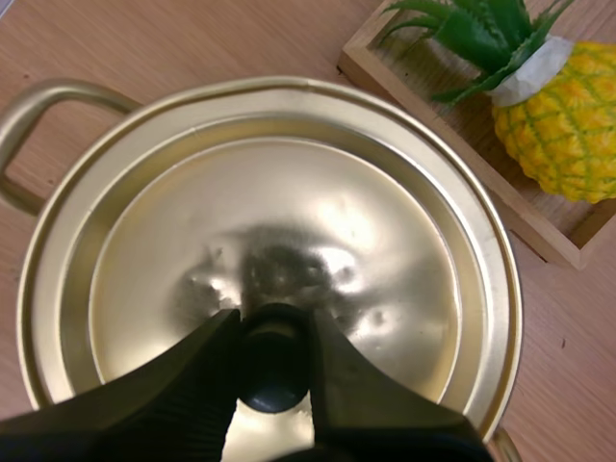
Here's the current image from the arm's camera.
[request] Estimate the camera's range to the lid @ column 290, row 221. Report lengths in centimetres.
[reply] 13.6
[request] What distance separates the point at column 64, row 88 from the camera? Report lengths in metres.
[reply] 0.113
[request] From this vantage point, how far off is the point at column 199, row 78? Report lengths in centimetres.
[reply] 19.7
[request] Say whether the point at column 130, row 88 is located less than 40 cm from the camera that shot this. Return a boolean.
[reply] True
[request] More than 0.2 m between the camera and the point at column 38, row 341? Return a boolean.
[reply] False
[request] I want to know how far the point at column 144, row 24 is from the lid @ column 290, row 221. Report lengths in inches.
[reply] 5.6
